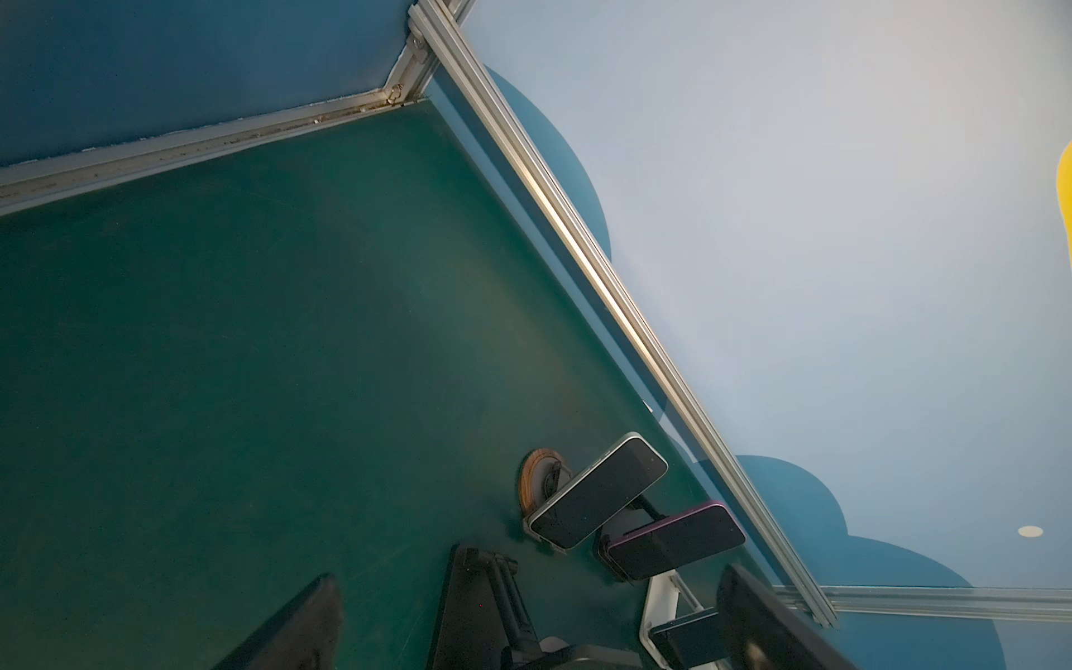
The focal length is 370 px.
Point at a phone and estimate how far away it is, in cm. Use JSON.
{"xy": [593, 496], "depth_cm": 37.2}
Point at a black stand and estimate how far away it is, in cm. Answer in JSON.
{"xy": [486, 622], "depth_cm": 32.6}
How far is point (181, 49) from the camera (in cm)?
26.0
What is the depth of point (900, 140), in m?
0.366
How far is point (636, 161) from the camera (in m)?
0.461
